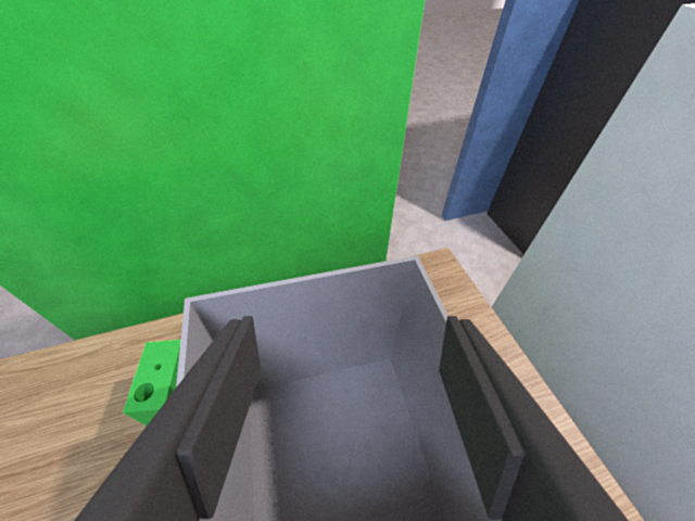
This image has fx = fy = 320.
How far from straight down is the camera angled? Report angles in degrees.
41°

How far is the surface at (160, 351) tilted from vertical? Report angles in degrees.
90°

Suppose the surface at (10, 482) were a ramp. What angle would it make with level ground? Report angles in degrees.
0°

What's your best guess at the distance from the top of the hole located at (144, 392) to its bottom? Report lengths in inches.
1 inch

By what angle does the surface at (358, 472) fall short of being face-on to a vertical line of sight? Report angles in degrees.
0°

